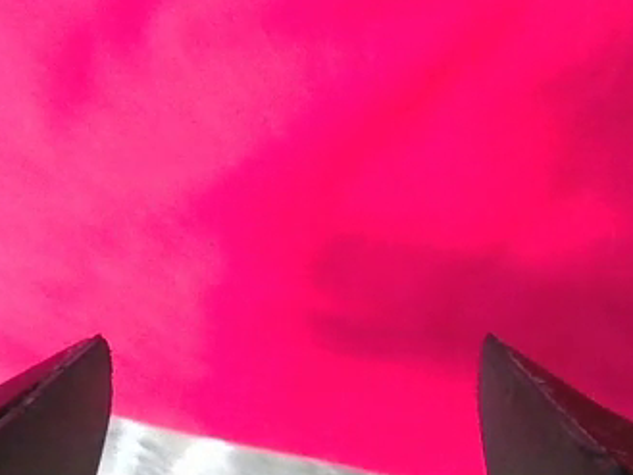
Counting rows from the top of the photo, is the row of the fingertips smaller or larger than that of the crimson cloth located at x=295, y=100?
Larger.
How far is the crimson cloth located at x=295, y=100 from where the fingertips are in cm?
Roughly 6.2 centimetres.
